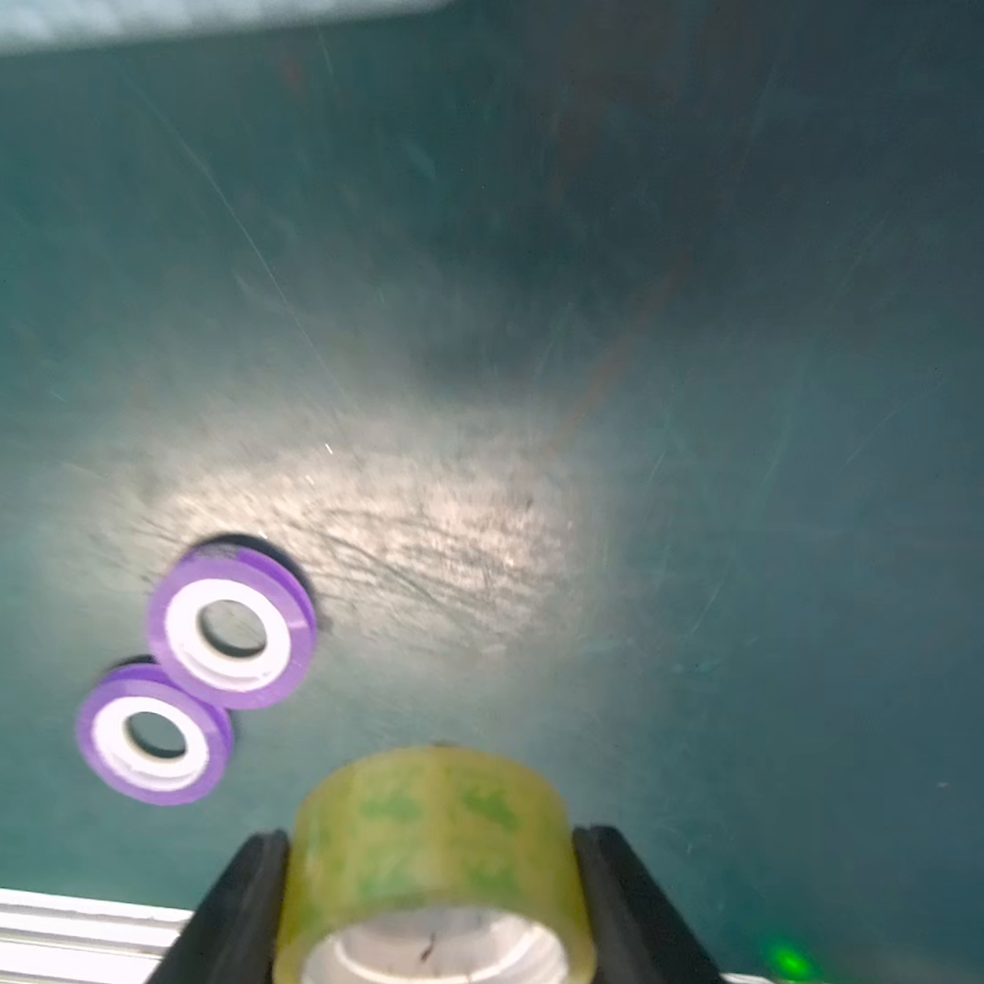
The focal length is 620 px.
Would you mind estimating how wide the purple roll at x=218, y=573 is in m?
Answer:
0.053
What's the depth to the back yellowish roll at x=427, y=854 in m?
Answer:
0.073
